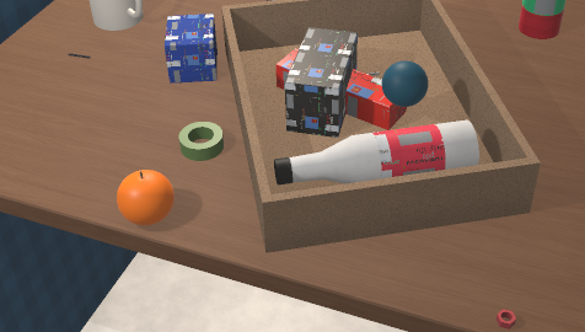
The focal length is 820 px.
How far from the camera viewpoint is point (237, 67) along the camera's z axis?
1.02 metres

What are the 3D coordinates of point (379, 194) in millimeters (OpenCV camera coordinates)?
(91, 30, 858)

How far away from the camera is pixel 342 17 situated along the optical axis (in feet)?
3.83

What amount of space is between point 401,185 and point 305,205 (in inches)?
4.04

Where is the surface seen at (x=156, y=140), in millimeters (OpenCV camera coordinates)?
(-171, -32, 1033)

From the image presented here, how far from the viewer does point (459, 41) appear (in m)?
1.05

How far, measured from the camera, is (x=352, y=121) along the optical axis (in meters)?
1.05

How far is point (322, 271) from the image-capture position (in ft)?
2.84

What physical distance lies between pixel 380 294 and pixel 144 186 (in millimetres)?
276

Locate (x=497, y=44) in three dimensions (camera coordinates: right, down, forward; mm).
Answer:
(297, -176, 1175)

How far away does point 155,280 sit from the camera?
1.74 meters

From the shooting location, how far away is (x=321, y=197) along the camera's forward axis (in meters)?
0.84

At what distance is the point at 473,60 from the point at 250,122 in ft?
0.98

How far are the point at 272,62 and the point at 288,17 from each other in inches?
2.64

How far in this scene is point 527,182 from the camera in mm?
885

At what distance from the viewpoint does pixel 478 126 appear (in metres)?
1.01
